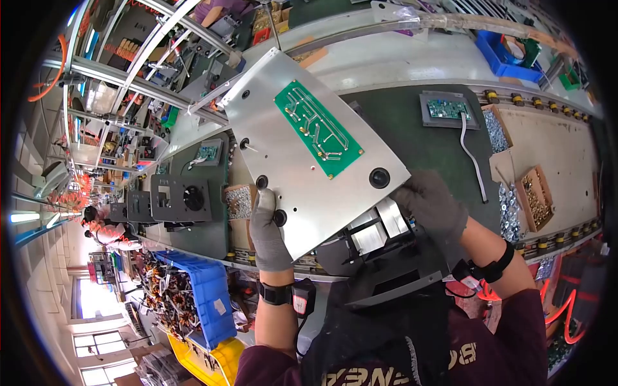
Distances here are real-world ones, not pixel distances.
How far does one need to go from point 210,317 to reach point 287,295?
0.652 metres

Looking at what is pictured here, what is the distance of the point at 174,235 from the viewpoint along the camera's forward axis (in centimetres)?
102.0

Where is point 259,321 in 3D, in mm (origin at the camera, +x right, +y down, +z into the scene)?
(-97, 221, 292)

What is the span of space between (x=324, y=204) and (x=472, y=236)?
2.043 ft

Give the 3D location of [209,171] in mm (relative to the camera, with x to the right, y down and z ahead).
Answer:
(-550, -132, 925)

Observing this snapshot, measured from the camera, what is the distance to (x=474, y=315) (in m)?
0.412

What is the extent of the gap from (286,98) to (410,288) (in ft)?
1.207

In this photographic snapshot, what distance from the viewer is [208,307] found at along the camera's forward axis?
0.663m

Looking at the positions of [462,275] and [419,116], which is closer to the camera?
[462,275]

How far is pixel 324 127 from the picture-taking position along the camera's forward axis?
11.01 inches

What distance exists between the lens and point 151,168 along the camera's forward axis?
1220 millimetres

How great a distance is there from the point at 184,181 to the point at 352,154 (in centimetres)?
80.9

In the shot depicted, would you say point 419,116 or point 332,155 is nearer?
point 332,155

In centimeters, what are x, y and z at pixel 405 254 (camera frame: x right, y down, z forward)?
(19.2, 12.0, 37.2)

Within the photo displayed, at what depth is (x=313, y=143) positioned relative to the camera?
0.934 ft

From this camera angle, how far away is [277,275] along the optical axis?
0.295 metres

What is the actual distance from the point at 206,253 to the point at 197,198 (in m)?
0.282

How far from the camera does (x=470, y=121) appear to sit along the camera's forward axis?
0.440 metres

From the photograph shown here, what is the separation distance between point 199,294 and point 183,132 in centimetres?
101.5

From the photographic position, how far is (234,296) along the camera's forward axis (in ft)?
3.806
